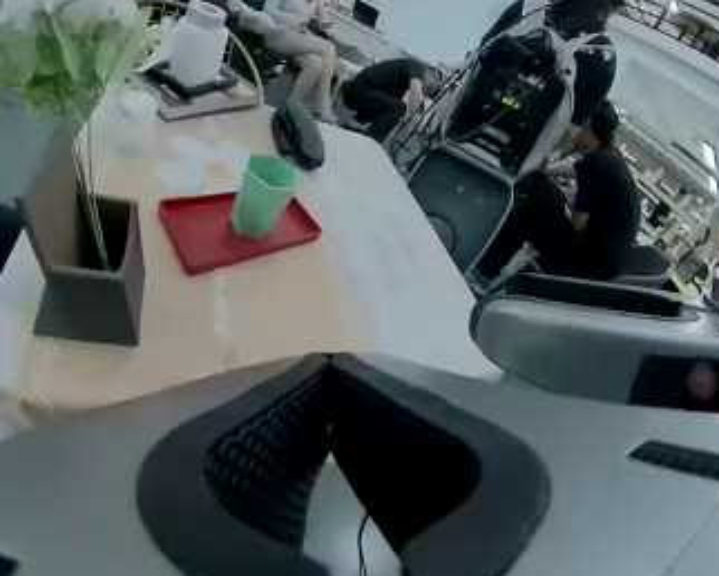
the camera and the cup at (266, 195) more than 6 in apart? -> yes
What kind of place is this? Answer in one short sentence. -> It is an indoor workspace or lab with people and equipment in the background.
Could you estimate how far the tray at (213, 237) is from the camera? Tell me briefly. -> It's 14.5 in away.
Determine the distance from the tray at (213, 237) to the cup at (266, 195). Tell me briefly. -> approx 3.3 in
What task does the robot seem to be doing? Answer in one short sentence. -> It seems to be handling a cup and a tray on a table.
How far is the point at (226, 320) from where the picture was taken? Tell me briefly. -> 12.8 in.
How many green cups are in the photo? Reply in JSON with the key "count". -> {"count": 1}
